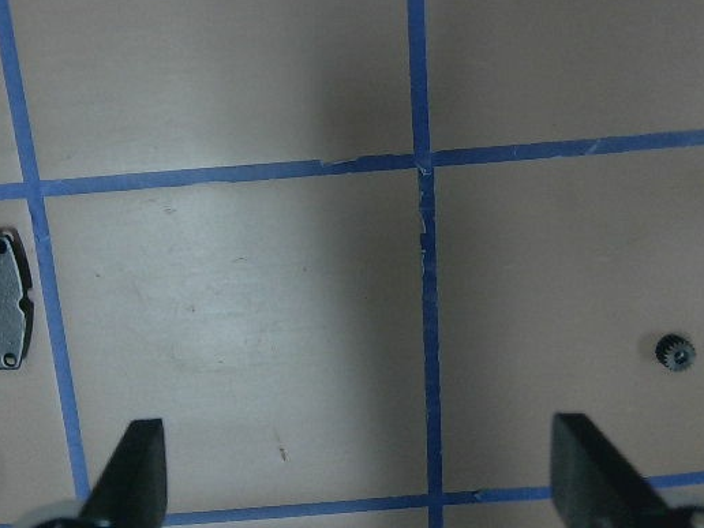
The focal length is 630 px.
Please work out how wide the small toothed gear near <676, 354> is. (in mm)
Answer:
25 mm
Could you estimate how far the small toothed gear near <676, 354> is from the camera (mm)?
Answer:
411 mm
